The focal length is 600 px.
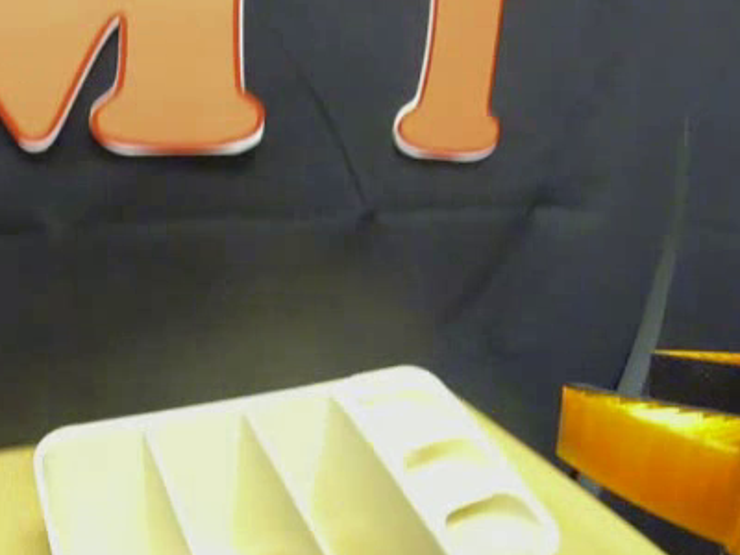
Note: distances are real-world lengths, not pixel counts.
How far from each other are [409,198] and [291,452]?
35.3 cm

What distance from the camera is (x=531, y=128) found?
765 mm

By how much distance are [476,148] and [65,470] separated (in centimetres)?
59.6

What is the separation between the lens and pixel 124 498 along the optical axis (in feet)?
1.41

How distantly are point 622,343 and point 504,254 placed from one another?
53.2 cm

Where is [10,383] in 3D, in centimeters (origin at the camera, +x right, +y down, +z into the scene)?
(-37.3, 12.5, 52.7)

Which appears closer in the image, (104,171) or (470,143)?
(104,171)

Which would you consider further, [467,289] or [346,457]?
[467,289]

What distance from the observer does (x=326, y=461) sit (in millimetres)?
507

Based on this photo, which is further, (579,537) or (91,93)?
(579,537)

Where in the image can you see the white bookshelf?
[285, 542]

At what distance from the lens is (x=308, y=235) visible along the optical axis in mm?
649

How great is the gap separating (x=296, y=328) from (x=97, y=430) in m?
0.34

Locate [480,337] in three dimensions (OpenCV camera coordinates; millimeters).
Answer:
(175, 98, 912)

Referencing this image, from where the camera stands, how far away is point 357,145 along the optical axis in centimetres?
61.6

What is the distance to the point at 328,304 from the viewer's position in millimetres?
716

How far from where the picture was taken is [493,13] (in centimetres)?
63.7

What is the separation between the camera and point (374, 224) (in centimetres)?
68.0
